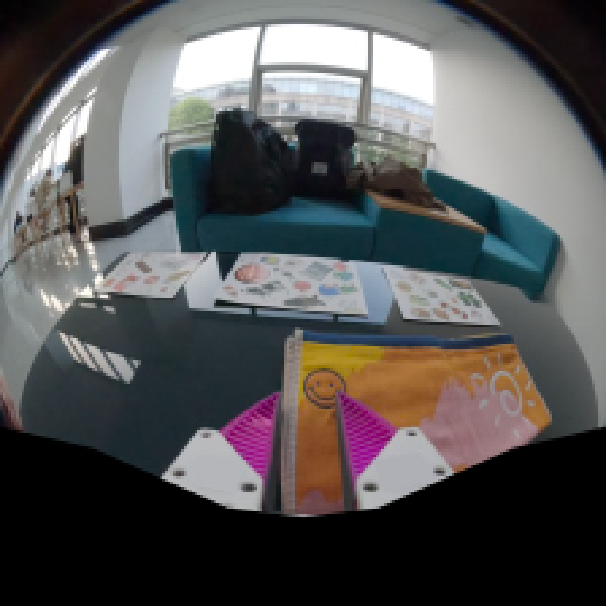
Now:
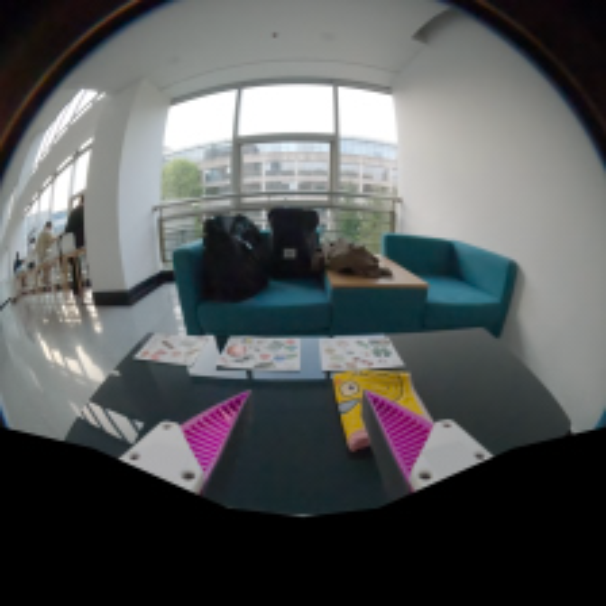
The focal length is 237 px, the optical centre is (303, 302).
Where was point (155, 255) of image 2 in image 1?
[159, 183]
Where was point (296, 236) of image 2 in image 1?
[328, 151]
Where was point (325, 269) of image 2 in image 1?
[366, 189]
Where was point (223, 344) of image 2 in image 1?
[229, 264]
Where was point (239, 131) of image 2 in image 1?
[261, 60]
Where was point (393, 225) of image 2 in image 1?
[423, 170]
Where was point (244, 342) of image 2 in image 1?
[265, 261]
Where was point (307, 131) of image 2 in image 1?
[337, 64]
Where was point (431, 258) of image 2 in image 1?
[472, 207]
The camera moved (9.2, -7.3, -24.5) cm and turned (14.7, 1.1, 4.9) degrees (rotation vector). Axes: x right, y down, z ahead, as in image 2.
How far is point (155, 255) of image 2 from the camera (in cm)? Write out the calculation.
Same point in image 1: (159, 183)
Lens distortion: too large to triangulate
Estimated depth ≈ 274.5 cm
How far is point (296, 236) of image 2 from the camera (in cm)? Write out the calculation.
Same point in image 1: (328, 151)
Lens distortion: too large to triangulate
Estimated depth ≈ 134.2 cm
